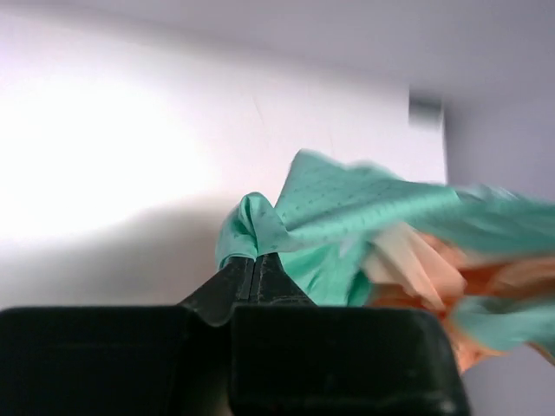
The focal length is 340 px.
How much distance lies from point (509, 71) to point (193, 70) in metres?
0.449

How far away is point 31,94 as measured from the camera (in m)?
0.327

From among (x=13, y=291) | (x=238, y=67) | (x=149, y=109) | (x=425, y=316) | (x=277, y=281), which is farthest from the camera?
(x=238, y=67)

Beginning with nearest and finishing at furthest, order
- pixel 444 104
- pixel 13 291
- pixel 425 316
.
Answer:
1. pixel 425 316
2. pixel 13 291
3. pixel 444 104

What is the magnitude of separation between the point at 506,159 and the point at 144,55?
69.0 cm

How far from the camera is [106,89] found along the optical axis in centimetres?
36.3

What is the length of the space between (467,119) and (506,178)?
147mm

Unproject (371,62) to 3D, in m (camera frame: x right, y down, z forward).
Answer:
(0.134, -0.198, 0.452)

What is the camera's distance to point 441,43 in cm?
40.8

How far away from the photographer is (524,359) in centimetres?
65.5

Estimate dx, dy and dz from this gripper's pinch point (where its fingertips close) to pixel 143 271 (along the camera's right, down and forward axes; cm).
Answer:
(-13.5, 5.0, 22.3)

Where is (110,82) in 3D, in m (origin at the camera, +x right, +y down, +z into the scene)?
(-0.174, -0.139, 0.366)

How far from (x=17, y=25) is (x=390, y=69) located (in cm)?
43.7

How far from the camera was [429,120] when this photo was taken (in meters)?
0.679

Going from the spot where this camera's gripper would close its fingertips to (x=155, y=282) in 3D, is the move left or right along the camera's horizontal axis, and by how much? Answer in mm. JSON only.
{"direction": "left", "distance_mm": 123}

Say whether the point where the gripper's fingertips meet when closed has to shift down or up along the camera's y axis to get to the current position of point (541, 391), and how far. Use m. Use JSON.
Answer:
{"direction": "down", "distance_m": 0.321}

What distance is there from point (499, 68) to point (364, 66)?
19.8 centimetres

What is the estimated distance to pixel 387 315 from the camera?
0.112 ft

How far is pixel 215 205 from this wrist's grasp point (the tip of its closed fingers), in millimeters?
281

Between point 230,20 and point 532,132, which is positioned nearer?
point 230,20

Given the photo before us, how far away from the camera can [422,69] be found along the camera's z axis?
0.476 m

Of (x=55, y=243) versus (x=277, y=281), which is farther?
(x=55, y=243)

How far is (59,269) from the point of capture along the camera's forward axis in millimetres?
331

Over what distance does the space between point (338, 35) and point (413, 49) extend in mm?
107

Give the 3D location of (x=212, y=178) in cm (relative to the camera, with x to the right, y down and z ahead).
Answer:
(-7.2, -4.1, 42.3)

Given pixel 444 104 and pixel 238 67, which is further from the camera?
pixel 444 104

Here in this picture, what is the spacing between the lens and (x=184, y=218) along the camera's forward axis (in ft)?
1.314
